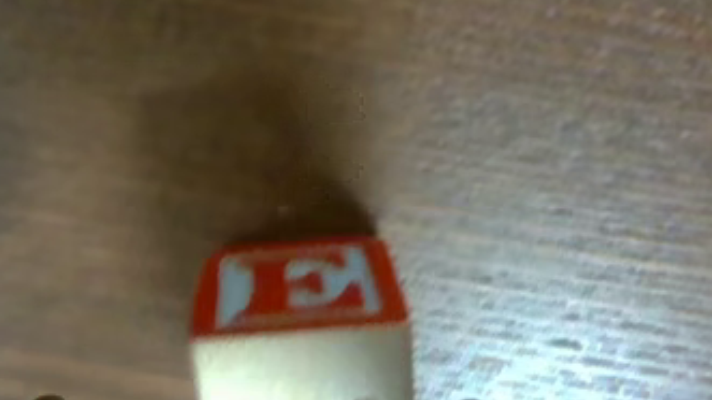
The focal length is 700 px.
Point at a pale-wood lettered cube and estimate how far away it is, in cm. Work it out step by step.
Position in the image: (302, 319)
Edge pixels: (195, 384), (410, 374)
Span in the image = √((410 - 195)² + (384 - 374)²) = 215 px
Physical span ≈ 2.9 cm
Depth = focal length × physical span / span in the image = 700 × 2.9 / 215 = 9.4 cm
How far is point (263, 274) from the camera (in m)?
0.11
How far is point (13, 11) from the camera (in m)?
0.11
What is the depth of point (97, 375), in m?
0.13
